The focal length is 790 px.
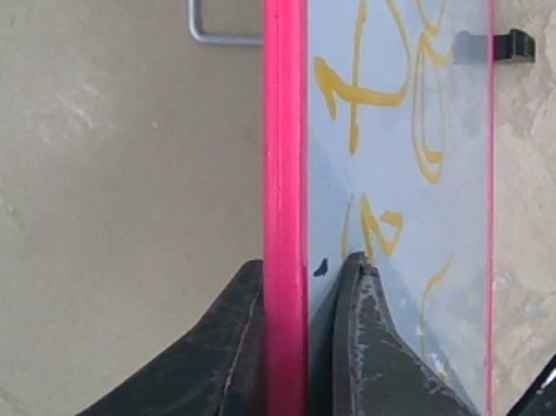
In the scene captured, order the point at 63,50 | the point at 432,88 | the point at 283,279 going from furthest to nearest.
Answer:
the point at 63,50 → the point at 432,88 → the point at 283,279

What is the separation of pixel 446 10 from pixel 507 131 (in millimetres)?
188

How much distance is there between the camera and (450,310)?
0.831 feet

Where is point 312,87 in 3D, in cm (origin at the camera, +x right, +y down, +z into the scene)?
(0.5, -1.8, 11.8)

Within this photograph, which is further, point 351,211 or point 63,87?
point 63,87

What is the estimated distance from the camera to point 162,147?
0.369 metres

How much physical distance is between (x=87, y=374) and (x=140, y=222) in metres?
0.072

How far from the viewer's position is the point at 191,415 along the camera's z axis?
3.24 inches

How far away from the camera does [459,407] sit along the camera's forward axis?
8.6cm

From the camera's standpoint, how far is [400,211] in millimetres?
179

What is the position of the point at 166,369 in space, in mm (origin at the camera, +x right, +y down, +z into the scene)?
(-13, 19, 96)

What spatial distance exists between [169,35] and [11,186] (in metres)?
0.096

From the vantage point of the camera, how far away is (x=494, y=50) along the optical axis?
1.311 feet

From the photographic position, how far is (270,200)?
4.50 inches

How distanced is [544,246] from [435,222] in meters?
0.219

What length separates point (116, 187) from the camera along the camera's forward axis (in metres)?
0.365

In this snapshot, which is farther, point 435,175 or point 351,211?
point 435,175

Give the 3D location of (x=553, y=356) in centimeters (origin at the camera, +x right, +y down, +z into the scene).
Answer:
(15.2, 8.2, 42.8)

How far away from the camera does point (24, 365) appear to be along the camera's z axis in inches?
14.23

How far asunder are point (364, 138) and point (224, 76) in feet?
0.772

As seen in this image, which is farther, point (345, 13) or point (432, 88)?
point (432, 88)

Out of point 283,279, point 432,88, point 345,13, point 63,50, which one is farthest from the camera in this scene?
point 63,50

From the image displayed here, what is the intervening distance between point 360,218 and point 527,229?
0.977ft
